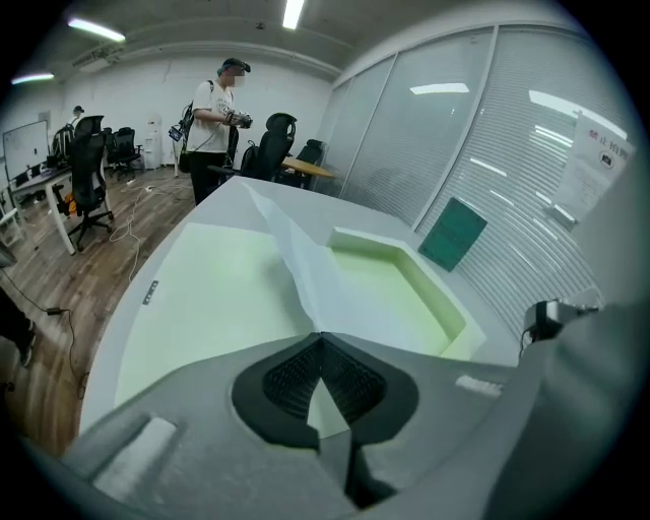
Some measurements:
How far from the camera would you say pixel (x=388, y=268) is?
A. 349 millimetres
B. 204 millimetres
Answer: A. 349 millimetres
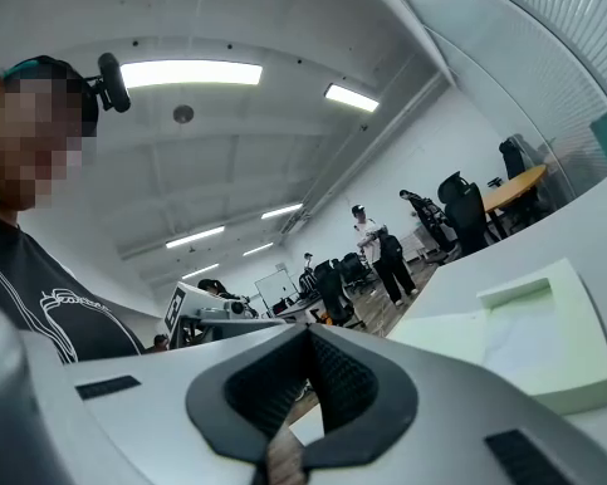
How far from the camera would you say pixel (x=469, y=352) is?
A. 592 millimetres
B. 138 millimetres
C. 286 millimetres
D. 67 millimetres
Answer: C. 286 millimetres
